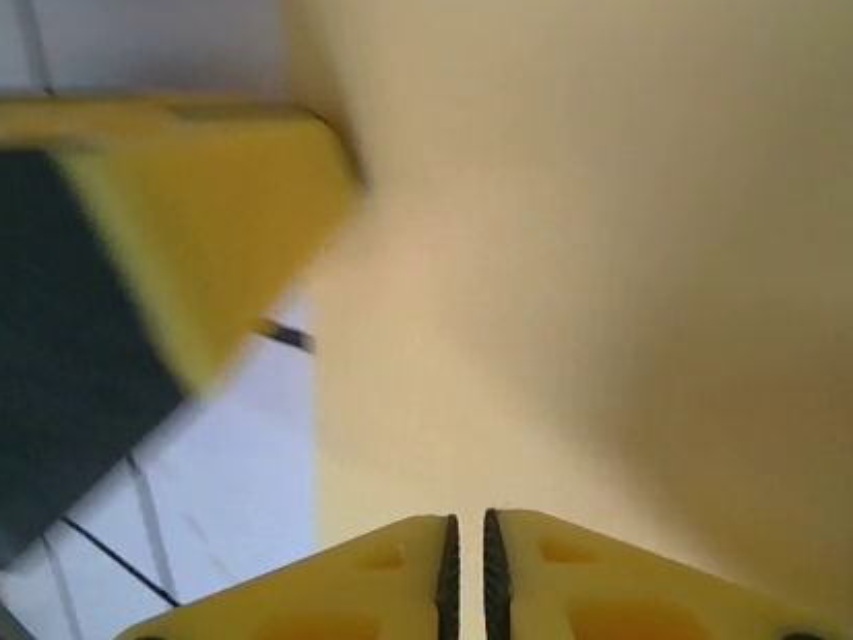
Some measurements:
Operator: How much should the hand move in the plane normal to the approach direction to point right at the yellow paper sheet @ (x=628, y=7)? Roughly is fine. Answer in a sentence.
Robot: Go 2 centimeters right and 6 centimeters up.
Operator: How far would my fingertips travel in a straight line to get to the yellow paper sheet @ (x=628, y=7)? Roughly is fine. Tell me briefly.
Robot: Roughly 6 centimeters.
